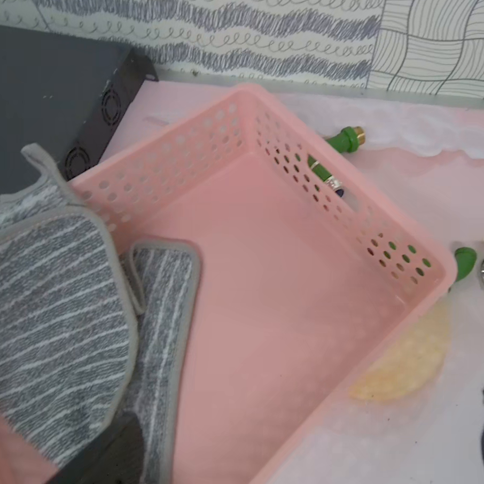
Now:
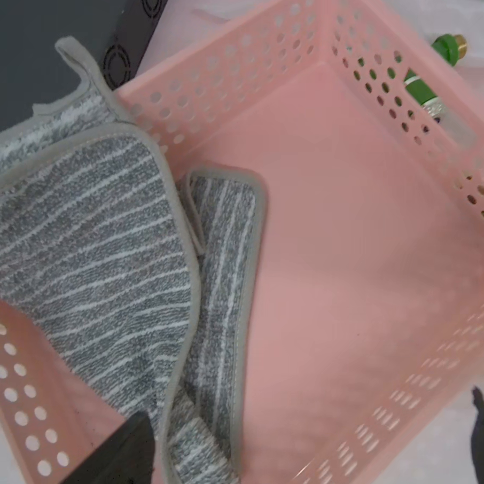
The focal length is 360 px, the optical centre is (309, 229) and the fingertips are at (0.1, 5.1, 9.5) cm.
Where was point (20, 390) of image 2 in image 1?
out of view
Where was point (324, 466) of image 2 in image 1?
out of view
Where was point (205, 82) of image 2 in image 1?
[147, 171]
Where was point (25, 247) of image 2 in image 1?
out of view
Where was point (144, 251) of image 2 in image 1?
[87, 312]
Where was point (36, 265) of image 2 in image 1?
out of view
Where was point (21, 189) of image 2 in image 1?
out of view
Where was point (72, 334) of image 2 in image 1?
[16, 392]
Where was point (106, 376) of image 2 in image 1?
[44, 429]
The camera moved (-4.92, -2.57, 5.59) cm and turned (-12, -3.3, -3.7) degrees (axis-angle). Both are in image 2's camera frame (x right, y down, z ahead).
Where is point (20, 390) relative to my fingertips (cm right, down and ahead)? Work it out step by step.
Same point in image 1: out of view, so can't triangulate
Depth: about 22.1 cm
Right of the camera: about -17.8 cm
Down from the camera: about 9.3 cm
From the fingertips = (right, down, depth) - fingertips = (-17.8, 9.3, 22.1) - (0.1, 5.1, 9.5) = (-17.9, 4.2, 12.6) cm
Between the fingers? no
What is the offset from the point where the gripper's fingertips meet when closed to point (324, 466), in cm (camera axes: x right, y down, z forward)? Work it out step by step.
Same point in image 1: out of view, so can't triangulate
Depth: about 22.2 cm
Right of the camera: about 0.9 cm
Down from the camera: about 13.7 cm
From the fingertips = (right, down, depth) - fingertips = (0.9, 13.7, 22.2) - (0.1, 5.1, 9.5) = (0.8, 8.6, 12.7) cm
Between the fingers? no
